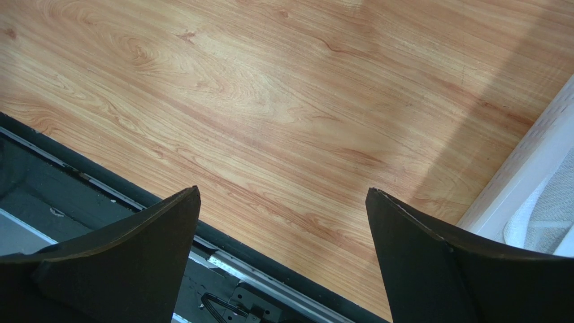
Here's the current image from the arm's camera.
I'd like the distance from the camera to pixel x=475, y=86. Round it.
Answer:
Approximately 10 inches.
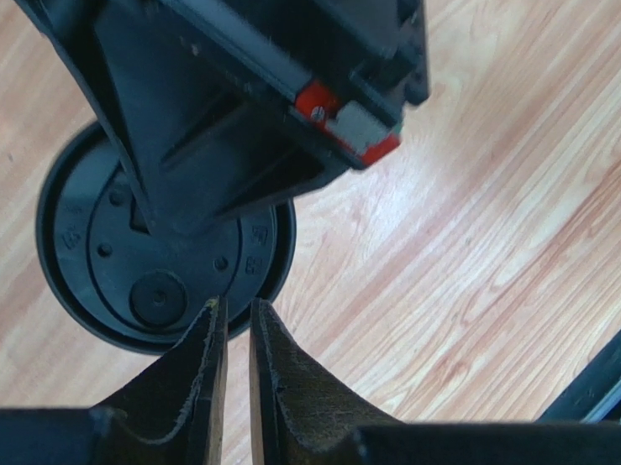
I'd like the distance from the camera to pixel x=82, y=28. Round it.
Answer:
Approximately 4 inches.
